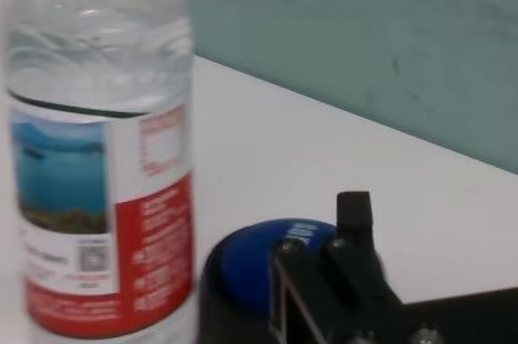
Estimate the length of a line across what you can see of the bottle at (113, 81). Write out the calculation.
Physical span: about 6.0 cm
Endpoints: (6, 82), (191, 81)
Span in the image = sqrt((191 - 6)^2 + (82 - 81)^2) = 185 px
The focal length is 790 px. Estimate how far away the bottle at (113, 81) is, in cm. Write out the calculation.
Distance from the camera = focal length * physical span / span in the image = 790 * 6.0 / 185 = 25.6 cm
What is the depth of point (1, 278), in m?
0.373
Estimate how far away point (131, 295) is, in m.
0.280
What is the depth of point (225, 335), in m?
0.317
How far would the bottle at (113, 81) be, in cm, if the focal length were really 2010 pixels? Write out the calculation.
Distance from the camera = focal length * physical span / span in the image = 2010 * 6.0 / 185 = 65.2 cm
